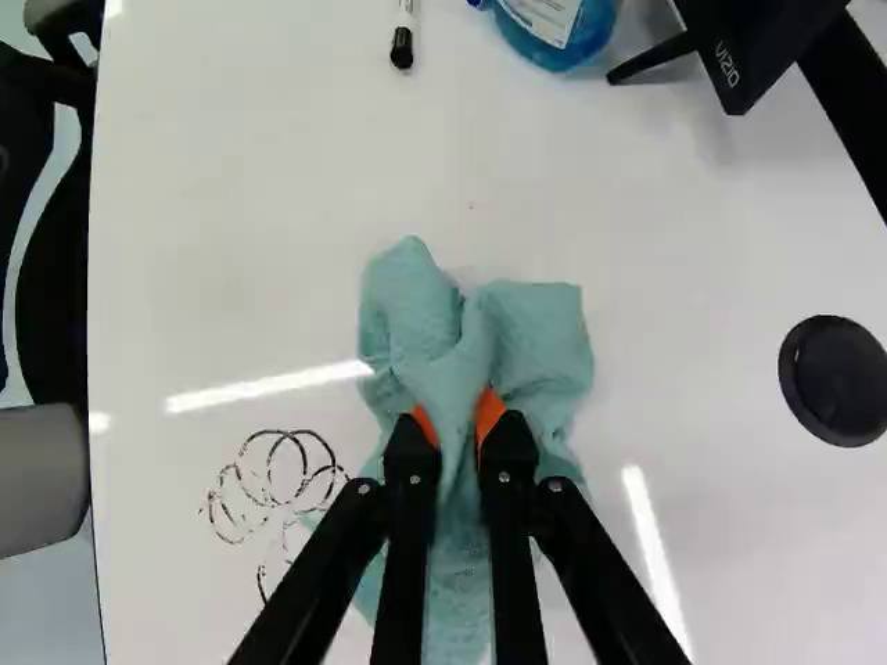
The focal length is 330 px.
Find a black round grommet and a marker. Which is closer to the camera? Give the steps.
Black round grommet: pixel (833, 360), depth ~ 22.0 cm
Marker: pixel (402, 45), depth ~ 25.6 cm
Comparison: 22.0 < 25.6
Answer: black round grommet
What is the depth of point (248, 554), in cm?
20.0
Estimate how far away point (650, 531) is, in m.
0.202
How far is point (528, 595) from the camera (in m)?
0.089
